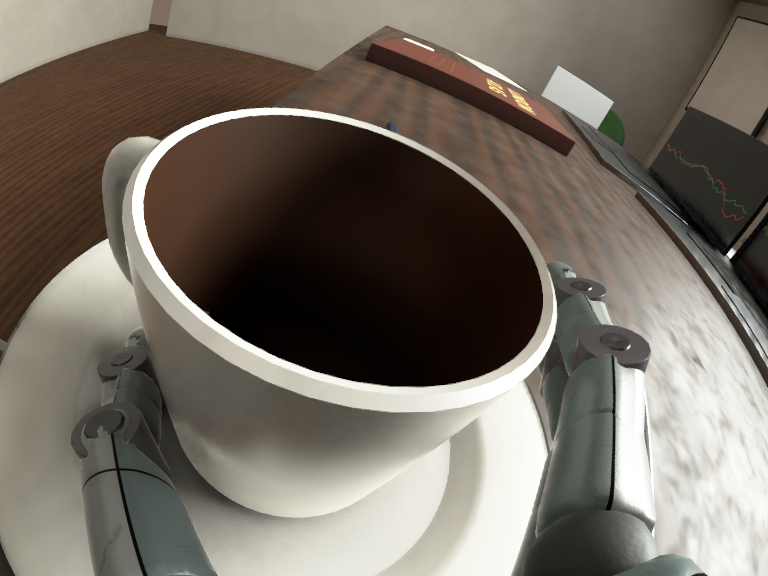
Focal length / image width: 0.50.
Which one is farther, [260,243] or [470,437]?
[470,437]

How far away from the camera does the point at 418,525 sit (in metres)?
0.119

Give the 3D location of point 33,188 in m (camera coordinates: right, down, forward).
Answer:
(-1.385, -0.393, 1.026)

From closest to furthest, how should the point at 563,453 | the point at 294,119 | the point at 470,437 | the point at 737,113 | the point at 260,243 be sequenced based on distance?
the point at 563,453, the point at 294,119, the point at 260,243, the point at 470,437, the point at 737,113

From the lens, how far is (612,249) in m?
0.415

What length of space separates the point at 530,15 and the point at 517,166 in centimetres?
334.2

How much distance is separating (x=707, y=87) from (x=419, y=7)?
2.929 m

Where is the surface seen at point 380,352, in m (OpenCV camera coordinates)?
(-0.001, 0.025, 0.148)

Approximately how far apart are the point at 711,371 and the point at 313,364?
0.433 metres

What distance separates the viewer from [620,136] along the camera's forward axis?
99.47 inches

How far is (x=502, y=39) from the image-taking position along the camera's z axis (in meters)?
2.850

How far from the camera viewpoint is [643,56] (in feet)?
8.784

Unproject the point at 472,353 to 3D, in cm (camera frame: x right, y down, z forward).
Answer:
(2.3, 1.7, 9.8)

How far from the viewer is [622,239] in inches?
18.36

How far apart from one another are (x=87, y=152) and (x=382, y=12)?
271.4 cm

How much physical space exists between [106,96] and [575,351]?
261.6cm

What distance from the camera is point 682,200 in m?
1.165

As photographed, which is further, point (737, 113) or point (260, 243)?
point (737, 113)

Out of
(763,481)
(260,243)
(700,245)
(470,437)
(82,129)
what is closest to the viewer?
(260,243)

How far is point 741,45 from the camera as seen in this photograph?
1938 millimetres

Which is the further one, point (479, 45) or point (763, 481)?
point (479, 45)

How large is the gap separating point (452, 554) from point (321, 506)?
57 mm

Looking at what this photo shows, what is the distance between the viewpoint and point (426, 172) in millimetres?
109
